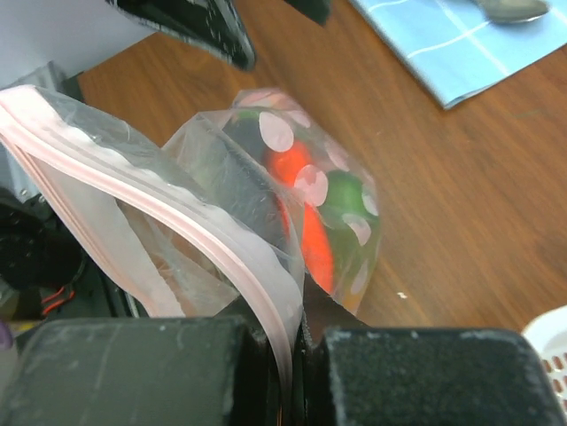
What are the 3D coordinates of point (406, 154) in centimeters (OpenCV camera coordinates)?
(12.3, -6.7, 36.9)

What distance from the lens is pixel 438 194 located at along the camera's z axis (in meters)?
0.352

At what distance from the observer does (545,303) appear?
310 millimetres

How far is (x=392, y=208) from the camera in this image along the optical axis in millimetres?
357

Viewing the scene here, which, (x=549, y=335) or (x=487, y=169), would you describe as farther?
(x=487, y=169)

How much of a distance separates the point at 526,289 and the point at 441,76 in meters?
0.231

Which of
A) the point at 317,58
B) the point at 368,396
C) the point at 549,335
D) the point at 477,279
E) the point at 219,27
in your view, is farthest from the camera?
the point at 317,58

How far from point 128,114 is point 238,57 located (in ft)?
1.058

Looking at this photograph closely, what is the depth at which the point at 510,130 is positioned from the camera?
1.170 feet

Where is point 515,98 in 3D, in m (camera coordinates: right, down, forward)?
(0.238, -0.127, 0.365)

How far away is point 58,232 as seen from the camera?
36.3 centimetres

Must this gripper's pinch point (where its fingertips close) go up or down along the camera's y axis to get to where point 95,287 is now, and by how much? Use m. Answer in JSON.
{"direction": "down", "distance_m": 0.057}

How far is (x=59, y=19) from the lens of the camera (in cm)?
44.9

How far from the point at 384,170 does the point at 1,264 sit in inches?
14.20

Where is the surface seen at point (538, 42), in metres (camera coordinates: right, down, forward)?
(0.269, -0.191, 0.373)

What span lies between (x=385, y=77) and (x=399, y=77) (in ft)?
0.048

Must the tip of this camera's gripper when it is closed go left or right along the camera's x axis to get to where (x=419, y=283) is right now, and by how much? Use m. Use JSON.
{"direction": "right", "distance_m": 0.125}

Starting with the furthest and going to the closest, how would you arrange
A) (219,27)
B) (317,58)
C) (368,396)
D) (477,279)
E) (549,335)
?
(317,58)
(477,279)
(549,335)
(219,27)
(368,396)

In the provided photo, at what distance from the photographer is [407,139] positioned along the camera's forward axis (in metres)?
0.374

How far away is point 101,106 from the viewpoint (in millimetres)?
460

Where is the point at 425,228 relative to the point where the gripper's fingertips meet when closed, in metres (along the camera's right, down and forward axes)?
(0.136, -0.008, 0.196)

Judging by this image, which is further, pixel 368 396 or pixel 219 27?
pixel 219 27

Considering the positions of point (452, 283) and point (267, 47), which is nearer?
point (452, 283)

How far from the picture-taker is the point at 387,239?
349mm

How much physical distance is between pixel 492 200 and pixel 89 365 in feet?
1.247

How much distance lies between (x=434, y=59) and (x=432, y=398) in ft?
1.404

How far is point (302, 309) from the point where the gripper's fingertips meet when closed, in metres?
0.063
